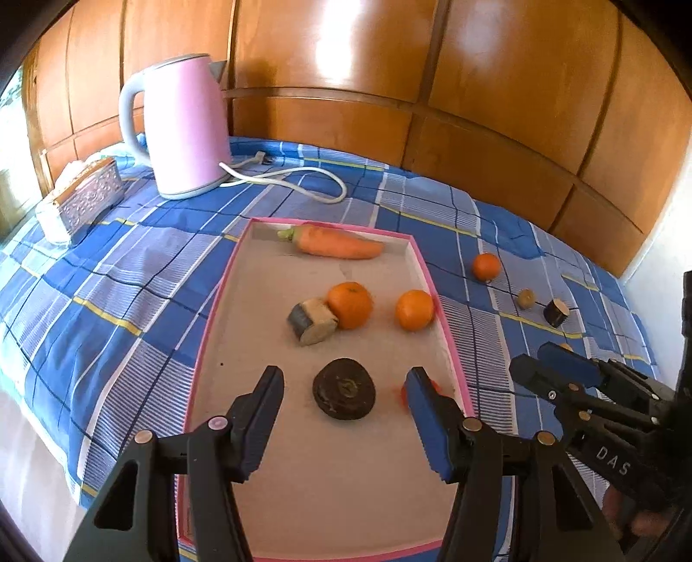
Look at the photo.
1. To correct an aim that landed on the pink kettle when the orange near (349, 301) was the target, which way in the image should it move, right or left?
right
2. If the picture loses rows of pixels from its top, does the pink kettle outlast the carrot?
no
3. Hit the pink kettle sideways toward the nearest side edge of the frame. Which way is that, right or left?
left
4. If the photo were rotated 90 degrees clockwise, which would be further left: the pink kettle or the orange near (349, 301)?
the orange
